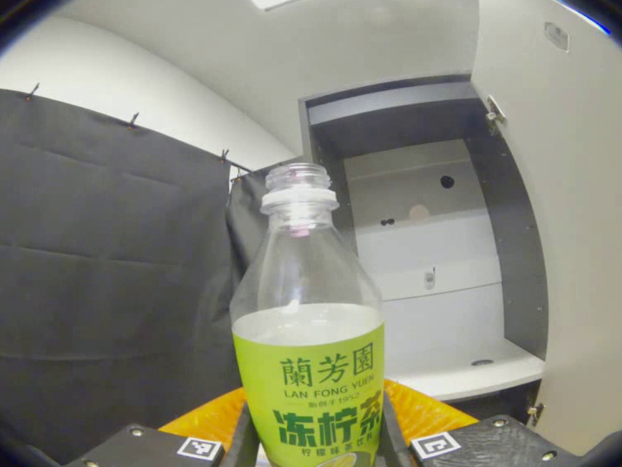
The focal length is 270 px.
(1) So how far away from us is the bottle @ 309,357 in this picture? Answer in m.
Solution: 0.076 m
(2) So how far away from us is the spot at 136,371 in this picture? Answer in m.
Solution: 0.682 m
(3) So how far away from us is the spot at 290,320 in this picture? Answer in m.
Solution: 0.082 m
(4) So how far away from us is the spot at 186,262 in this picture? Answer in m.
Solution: 1.048 m
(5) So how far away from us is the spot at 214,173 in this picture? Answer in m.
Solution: 1.377 m
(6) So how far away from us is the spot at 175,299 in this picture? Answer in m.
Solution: 0.942 m
